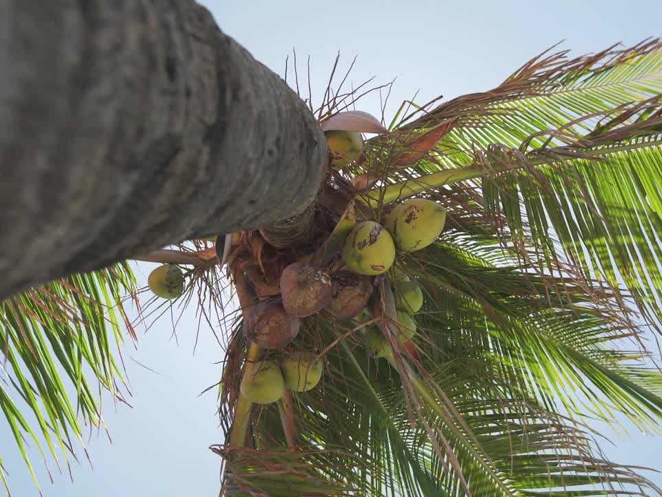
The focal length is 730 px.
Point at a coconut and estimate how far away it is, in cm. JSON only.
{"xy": [416, 223], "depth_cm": 280.2}
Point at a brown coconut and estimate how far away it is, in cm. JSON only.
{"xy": [305, 289], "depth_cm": 274.4}
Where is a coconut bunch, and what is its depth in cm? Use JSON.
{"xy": [317, 283], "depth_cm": 274.4}
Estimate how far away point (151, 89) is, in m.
1.250
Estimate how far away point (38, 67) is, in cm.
111.8
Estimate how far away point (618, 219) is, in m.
3.079
